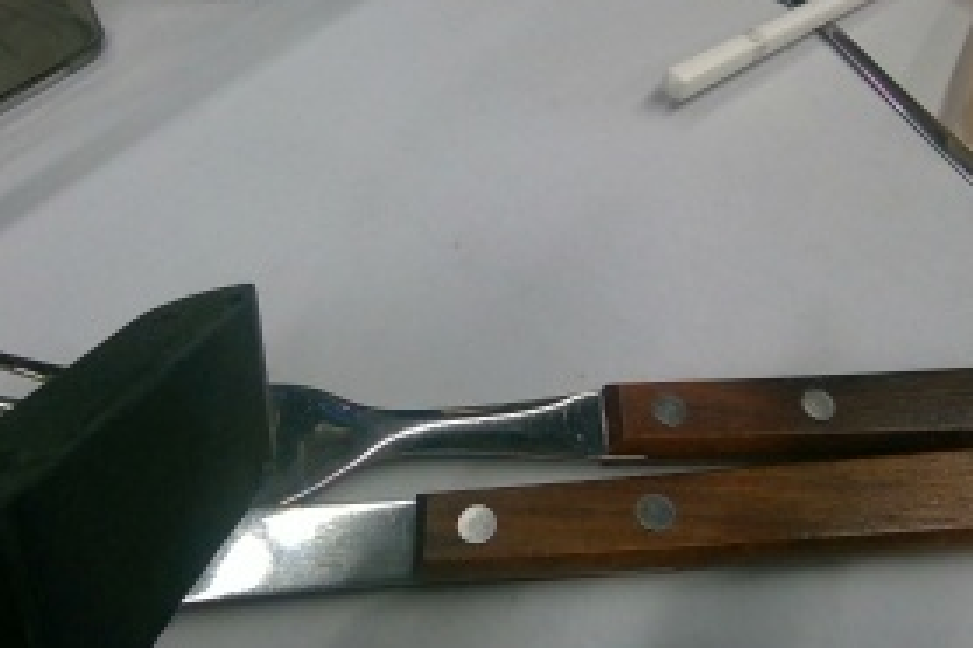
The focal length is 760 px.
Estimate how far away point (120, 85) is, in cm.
18.2
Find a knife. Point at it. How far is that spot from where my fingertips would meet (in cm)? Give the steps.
Where the fingertips would meet: at (631, 309), depth ≈ 11.4 cm
Knife: at (890, 502), depth ≈ 12.1 cm
Ahead = object depth - fingertip depth = 12.1 - 11.4 = 0.7 cm
Right of the fingertips ≈ 4.2 cm
Down from the fingertips ≈ 3.2 cm
Straight-line distance = sqrt(ahead^2 + right^2 + down^2) = sqrt(0.7^2 + 4.2^2 + 3.2^2) = 5.3 cm
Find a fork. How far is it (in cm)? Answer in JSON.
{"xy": [806, 418], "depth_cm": 13.0}
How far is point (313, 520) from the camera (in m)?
0.117
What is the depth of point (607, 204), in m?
0.172
